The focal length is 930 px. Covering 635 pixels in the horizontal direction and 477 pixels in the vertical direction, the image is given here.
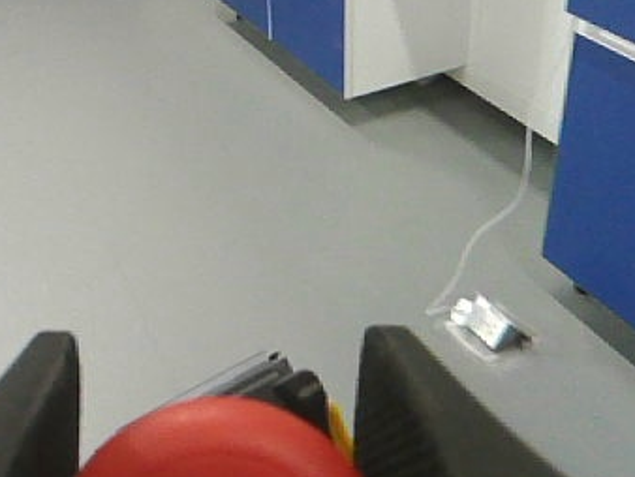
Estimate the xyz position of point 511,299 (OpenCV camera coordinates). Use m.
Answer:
(0.341, 0.105, 1.705)

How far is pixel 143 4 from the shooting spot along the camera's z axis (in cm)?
283.4

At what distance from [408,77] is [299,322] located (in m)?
0.83

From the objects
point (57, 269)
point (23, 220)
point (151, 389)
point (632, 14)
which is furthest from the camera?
point (23, 220)

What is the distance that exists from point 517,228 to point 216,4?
4.466 feet

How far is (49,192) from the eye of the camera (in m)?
1.98

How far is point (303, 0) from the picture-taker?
220.4 cm

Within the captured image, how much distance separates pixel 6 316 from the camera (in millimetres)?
1656

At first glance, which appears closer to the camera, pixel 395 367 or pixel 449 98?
pixel 395 367

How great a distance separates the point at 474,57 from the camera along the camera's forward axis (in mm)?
2272

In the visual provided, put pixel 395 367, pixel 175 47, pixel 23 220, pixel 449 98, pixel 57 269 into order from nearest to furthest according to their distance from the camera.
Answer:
1. pixel 395 367
2. pixel 57 269
3. pixel 23 220
4. pixel 449 98
5. pixel 175 47

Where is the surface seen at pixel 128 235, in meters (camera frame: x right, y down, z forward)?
(-0.378, -0.005, 1.849)

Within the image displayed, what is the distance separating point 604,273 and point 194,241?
755mm

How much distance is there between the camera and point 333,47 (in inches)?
84.47

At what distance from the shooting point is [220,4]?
9.205 feet

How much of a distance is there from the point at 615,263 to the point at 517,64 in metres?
0.76

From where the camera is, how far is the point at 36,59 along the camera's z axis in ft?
8.31

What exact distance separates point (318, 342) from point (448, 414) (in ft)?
4.98

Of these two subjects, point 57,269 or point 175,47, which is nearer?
point 57,269

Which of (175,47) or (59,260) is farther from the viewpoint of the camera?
(175,47)

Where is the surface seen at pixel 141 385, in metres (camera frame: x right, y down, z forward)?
(-0.286, 0.240, 1.521)

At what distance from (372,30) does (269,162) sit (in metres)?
0.38

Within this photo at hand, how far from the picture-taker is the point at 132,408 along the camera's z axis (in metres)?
1.48
